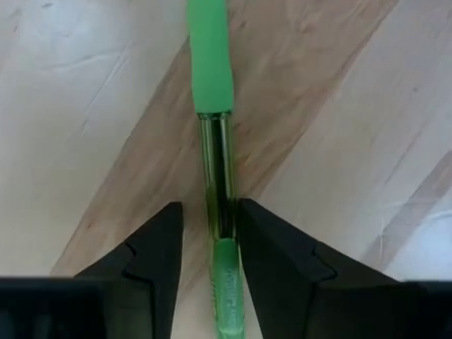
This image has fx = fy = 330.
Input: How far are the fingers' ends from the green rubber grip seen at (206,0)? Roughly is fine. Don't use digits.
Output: Seven centimetres.
